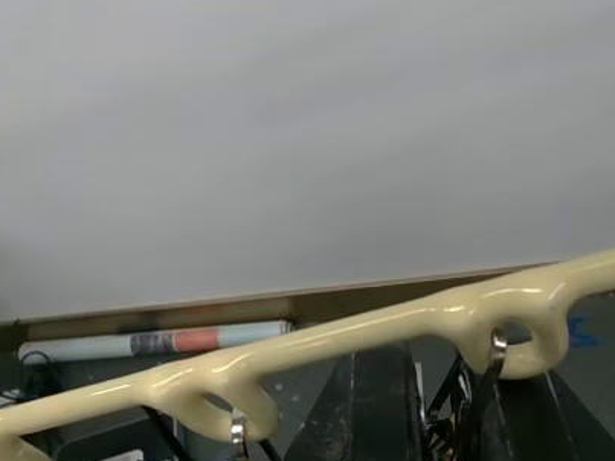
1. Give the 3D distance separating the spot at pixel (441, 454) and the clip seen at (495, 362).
~0.016 meters
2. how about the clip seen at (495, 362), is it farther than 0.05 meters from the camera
Yes.
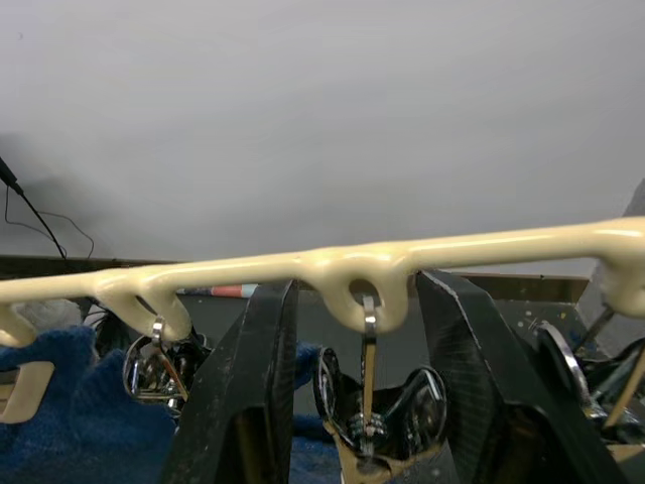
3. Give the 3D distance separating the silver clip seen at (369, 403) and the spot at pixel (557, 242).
~0.051 meters
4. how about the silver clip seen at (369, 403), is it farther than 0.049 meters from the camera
Yes.
